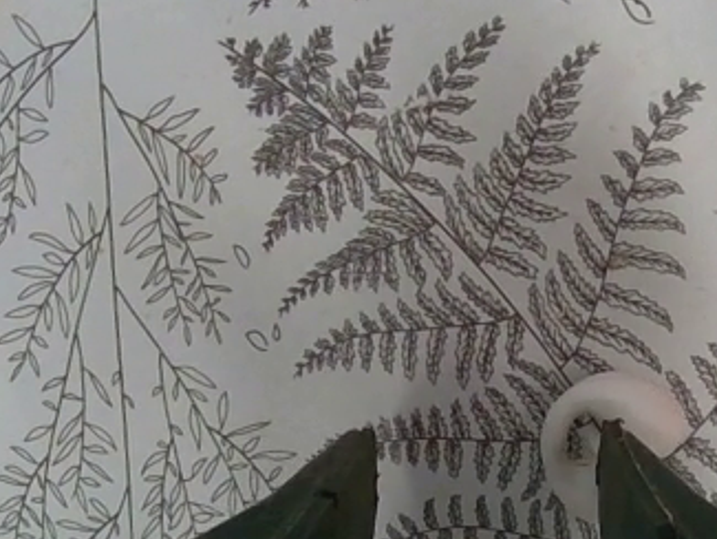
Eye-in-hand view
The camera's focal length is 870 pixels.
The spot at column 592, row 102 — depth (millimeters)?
155
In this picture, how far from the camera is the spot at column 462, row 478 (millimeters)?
164
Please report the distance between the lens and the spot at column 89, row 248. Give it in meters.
0.188
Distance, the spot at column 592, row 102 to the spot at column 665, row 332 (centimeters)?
4.4
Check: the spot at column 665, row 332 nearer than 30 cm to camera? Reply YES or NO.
YES
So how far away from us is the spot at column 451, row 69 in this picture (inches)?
6.4
